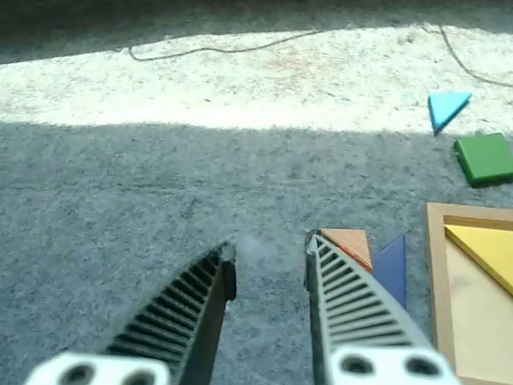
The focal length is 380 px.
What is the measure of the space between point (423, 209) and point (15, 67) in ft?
1.36

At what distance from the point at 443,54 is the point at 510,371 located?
0.859 ft

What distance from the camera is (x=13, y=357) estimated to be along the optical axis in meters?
0.26

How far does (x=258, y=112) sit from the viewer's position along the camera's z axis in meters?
0.34

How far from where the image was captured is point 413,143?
1.020 feet

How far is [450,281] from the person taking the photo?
0.26m

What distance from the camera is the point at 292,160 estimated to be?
1.028ft

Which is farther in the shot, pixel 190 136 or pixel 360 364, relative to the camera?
pixel 190 136

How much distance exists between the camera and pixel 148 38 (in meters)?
0.39

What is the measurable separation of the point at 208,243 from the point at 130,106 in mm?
160

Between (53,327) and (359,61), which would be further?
(359,61)

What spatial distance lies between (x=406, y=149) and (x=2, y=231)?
0.33 meters

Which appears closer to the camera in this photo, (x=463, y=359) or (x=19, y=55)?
(x=463, y=359)

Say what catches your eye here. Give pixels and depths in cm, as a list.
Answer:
- tan triangle (349, 242): 27.2 cm

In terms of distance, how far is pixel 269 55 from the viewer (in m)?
0.37

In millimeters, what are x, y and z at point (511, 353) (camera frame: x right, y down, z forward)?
(158, 100, 235)

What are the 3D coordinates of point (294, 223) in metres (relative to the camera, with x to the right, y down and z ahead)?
(0.029, 0.023, 0.288)

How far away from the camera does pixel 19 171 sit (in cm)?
33.4
